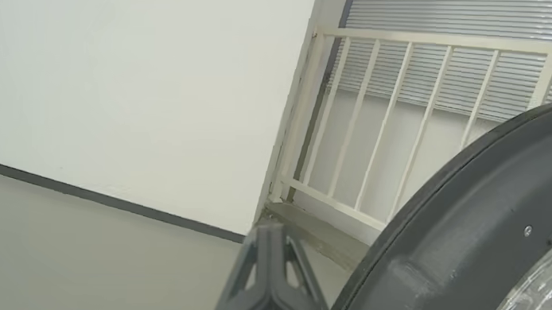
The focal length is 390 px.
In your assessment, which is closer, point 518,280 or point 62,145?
point 518,280

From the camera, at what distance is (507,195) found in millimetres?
215

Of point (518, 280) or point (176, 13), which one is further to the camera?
point (176, 13)

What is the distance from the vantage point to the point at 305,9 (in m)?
1.519

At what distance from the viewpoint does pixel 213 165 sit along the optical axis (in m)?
1.565

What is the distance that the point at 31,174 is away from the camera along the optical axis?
1549 mm

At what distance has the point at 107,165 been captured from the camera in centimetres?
154.3

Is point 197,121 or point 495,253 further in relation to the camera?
point 197,121

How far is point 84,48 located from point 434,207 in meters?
1.632

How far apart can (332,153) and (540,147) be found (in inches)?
59.19

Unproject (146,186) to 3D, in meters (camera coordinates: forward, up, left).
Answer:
(1.559, -0.130, 0.521)

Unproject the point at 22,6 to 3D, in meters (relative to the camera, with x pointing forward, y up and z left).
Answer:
(1.510, 0.576, 0.986)

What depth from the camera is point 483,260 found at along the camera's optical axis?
0.206m

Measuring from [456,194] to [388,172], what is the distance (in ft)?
4.473

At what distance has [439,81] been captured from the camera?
1423mm

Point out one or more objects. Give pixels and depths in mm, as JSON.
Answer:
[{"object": "cream railing", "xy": [427, 106], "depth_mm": 1454}, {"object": "white wall", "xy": [92, 34], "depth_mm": 1531}]

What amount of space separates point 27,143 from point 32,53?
1.172 feet

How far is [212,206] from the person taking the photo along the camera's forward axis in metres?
1.577
